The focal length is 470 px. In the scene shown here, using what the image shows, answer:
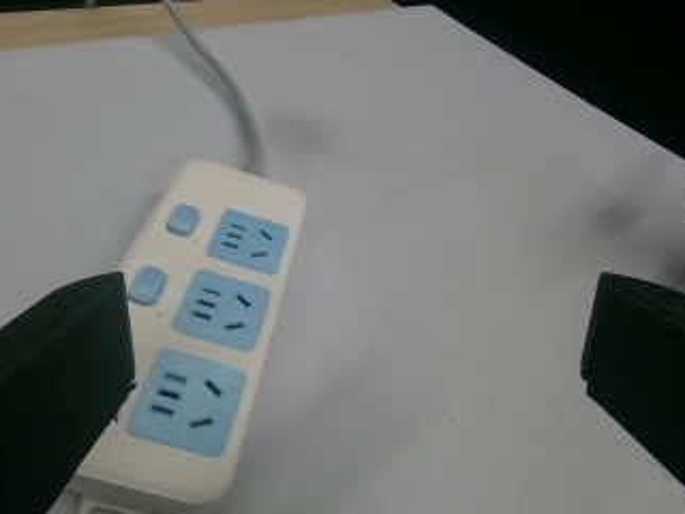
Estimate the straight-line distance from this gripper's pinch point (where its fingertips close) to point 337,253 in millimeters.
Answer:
163

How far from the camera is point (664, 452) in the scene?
0.074 meters

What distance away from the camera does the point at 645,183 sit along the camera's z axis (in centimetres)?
45.5

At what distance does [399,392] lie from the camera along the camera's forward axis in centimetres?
22.8

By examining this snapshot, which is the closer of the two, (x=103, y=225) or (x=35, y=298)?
(x=35, y=298)

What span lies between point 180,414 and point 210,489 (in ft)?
0.090

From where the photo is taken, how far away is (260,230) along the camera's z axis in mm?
229

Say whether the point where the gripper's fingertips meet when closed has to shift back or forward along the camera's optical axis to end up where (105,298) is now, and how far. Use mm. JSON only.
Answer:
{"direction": "back", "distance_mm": 40}

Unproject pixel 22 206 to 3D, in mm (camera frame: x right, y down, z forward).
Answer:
(-166, -26, 230)

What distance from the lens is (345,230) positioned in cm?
29.1

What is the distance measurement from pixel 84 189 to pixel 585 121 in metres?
0.492

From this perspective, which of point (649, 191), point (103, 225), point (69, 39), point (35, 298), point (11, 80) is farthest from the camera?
point (649, 191)

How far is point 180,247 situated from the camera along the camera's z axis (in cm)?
20.8

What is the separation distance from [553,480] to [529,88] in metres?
0.434

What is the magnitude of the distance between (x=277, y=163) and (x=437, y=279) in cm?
13.1

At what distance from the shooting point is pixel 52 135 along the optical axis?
0.880 ft

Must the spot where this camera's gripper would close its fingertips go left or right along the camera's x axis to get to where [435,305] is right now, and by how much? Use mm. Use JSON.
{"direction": "right", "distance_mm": 51}

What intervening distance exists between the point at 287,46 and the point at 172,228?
287 millimetres

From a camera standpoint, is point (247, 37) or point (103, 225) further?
point (247, 37)

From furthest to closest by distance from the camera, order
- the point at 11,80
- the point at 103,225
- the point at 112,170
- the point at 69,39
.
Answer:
the point at 69,39 → the point at 11,80 → the point at 112,170 → the point at 103,225

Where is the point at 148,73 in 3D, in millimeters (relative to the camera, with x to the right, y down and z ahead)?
(-145, -137, 337)

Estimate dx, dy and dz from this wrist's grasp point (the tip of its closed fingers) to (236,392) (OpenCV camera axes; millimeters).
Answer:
(-43, 43, 58)

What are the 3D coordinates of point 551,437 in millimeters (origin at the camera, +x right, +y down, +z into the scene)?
(104, 91, 238)

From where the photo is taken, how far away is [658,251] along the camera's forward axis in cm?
38.2

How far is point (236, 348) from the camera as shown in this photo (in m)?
0.184

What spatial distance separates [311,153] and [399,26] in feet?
0.956

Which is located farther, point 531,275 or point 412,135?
point 412,135
